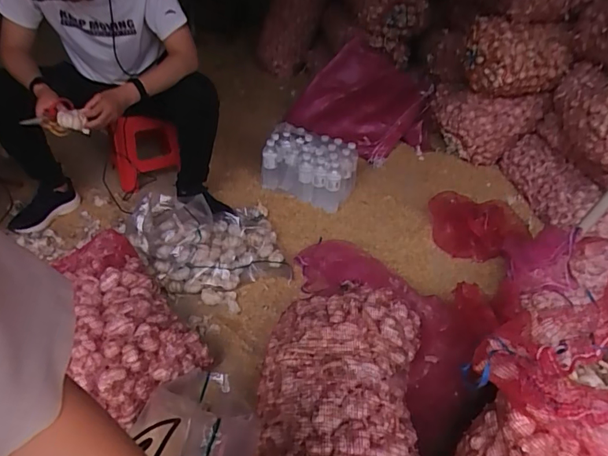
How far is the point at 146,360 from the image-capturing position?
1100 mm

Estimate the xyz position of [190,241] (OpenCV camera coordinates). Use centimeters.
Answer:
(-37.3, 4.3, 150.0)

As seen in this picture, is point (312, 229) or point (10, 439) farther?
point (312, 229)

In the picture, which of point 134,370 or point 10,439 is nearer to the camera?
point 10,439

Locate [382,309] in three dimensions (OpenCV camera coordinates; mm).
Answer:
(180, 189, 1059)

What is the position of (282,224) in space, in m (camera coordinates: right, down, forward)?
(-0.088, -0.015, 1.830)

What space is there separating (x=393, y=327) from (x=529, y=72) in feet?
4.01

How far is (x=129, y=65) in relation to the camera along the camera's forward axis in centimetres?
170.9

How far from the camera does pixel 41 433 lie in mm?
341

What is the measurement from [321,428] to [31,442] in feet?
1.92

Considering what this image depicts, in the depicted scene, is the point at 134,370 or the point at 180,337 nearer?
the point at 134,370

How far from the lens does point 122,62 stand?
1699mm

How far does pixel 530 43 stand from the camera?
166.8 centimetres

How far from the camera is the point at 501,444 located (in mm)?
690

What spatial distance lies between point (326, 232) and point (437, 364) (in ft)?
2.45

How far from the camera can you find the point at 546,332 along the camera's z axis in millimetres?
728

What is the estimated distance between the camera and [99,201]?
1.90 metres

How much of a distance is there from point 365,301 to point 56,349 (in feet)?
2.68

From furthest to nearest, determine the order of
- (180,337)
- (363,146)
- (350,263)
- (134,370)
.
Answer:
(363,146), (350,263), (180,337), (134,370)

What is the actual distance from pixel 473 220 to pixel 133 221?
1.18 meters

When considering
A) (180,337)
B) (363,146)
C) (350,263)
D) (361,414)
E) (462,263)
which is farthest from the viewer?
(363,146)

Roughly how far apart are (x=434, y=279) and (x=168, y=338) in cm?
88.9

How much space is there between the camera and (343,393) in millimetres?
879
